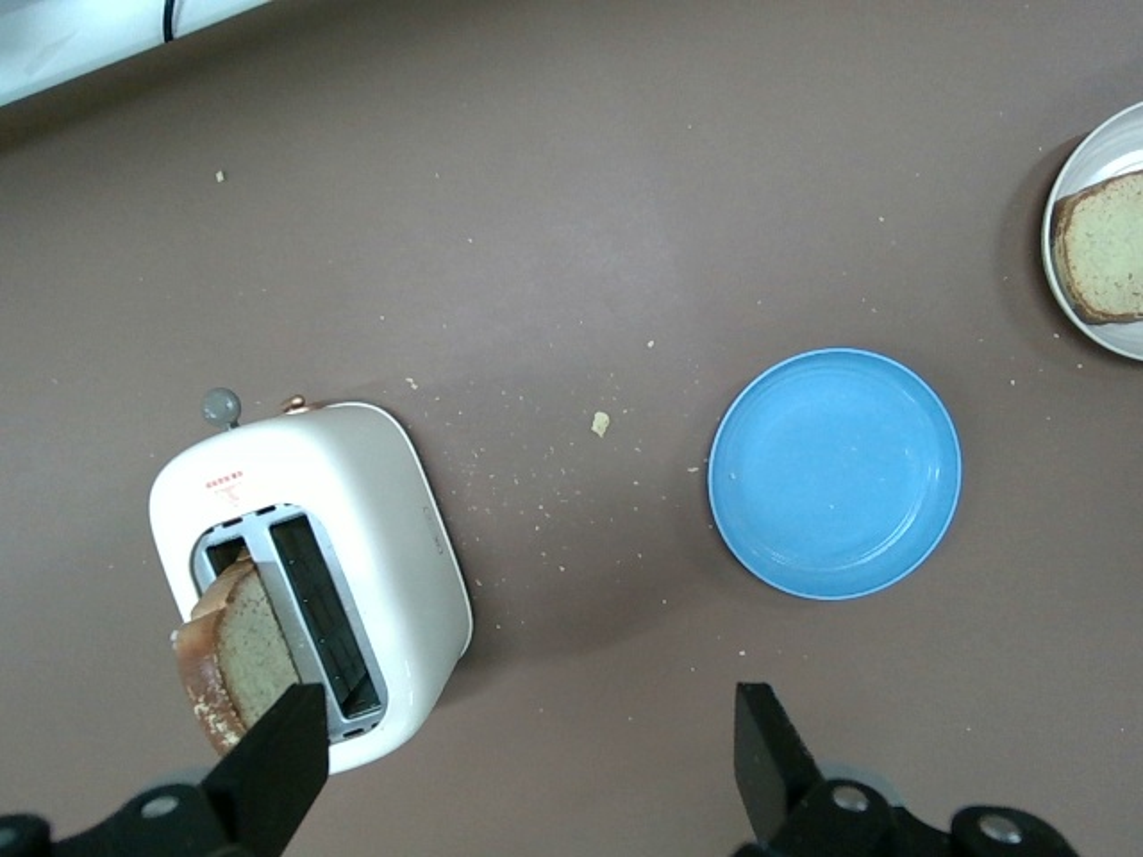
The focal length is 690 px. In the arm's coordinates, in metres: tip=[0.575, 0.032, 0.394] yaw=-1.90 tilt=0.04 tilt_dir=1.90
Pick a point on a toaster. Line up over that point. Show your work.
Toaster: at (315, 490)
Where the gripper would land: (582, 455)
Offset right in the image ~ -0.152 m
Offset up in the image ~ 0.006 m (measured parallel to the ground, though from here the point appears below the landing spot)
Image right, in the arm's axes = (cos(yaw), sin(yaw)) = (cos(-1.90), sin(-1.90)) = (-0.323, -0.946)
Image up, in the arm's axes = (-sin(yaw), cos(yaw)) = (0.946, -0.323)
Move = offset right * image right + offset up * image up = -0.152 * (-0.323, -0.946) + 0.006 * (0.946, -0.323) = (0.055, 0.142) m
New position = tip + move = (0.575, 0.032) + (0.055, 0.142) = (0.630, 0.174) m
Length of the move = sqrt(0.055**2 + 0.142**2) = 0.152 m
Lined up to begin with (within 0.02 m)? 0.152 >= 0.02, so no
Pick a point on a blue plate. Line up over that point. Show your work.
Blue plate: at (834, 456)
Where the gripper would land: (582, 455)
Offset right in the image ~ 0.203 m
Offset up in the image ~ -0.003 m
Image right, in the arm's axes = (cos(yaw), sin(yaw)) = (cos(-1.90), sin(-1.90)) = (-0.323, -0.946)
Image up, in the arm's axes = (-sin(yaw), cos(yaw)) = (0.946, -0.323)
Move = offset right * image right + offset up * image up = 0.203 * (-0.323, -0.946) + (-0.003) * (0.946, -0.323) = (-0.068, -0.191) m
New position = tip + move = (0.575, 0.032) + (-0.068, -0.191) = (0.507, -0.159) m
Length of the move = sqrt((-0.068)**2 + (-0.191)**2) = 0.203 m
Lined up to begin with (within 0.02 m)? 0.203 >= 0.02, so no
